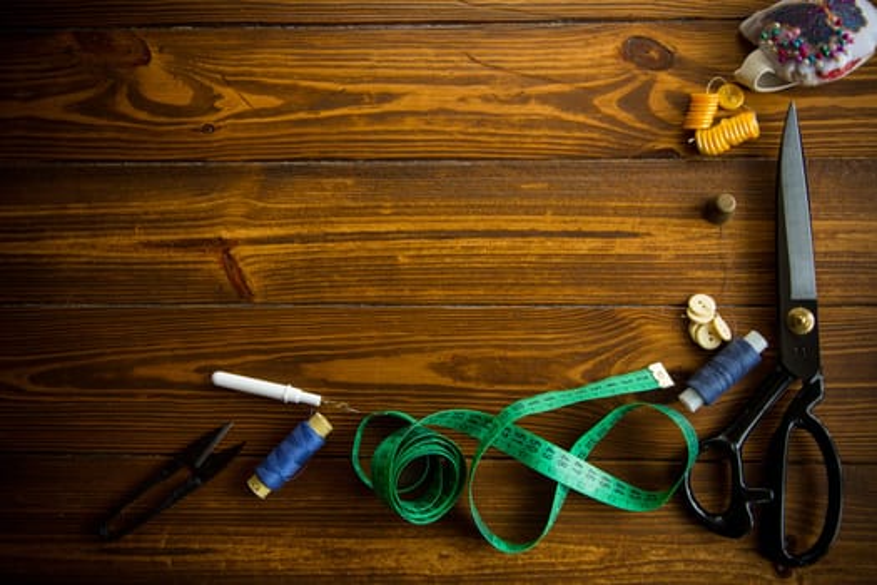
The small thread snips seen at (194,480) sit 0.601 metres from the camera.
The image puts the spool of thread seen at (724,371) at a depth of 0.580 metres.
The distance between the lens and the tailor's scissors seen at (777,385) is 0.583 metres.
The depth of the blue thread spool seen at (289,455) is 0.589 metres.
The spool of thread seen at (724,371) and the tailor's scissors seen at (777,385) sit about 0.032 metres from each other.
The spot at (259,447) has a depth from the camera of 0.612 metres.
The green measuring tape seen at (513,443) sits 0.596 metres from the camera.
Measured point to point, the small thread snips seen at (194,480) and the blue thread spool seen at (289,455) are 0.061 metres apart.
